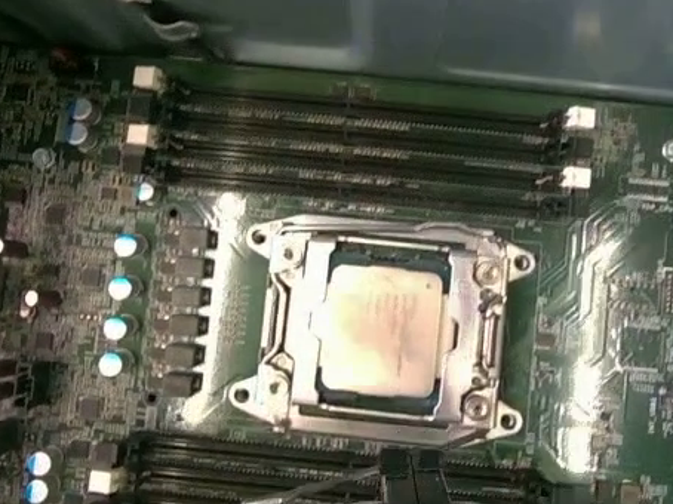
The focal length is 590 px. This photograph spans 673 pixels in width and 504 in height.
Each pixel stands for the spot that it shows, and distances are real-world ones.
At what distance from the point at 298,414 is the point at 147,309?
6.5 centimetres

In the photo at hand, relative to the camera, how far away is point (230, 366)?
0.21 m

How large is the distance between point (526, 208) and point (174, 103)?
0.425 ft

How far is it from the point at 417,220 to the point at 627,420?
10.2cm

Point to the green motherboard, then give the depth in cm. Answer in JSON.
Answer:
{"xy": [644, 273], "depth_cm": 20.3}

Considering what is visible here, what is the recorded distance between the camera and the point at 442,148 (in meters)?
0.21

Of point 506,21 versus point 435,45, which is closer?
point 506,21

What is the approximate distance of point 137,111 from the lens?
0.657ft

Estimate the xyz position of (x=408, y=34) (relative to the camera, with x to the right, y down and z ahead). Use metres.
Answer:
(0.023, -0.068, 0.183)

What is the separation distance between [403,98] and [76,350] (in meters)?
0.15

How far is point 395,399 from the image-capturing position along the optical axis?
20.2 cm

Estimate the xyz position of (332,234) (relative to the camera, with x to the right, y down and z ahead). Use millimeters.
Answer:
(-1, -6, 206)

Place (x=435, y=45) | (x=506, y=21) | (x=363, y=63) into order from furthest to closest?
(x=363, y=63) → (x=435, y=45) → (x=506, y=21)

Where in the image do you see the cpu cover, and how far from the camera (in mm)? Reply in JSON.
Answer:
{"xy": [488, 317], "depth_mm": 201}

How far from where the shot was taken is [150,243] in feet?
0.70

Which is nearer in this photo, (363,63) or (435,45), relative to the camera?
(435,45)

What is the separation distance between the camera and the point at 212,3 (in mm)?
184

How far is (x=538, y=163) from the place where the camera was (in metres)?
0.20

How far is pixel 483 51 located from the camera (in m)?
0.19
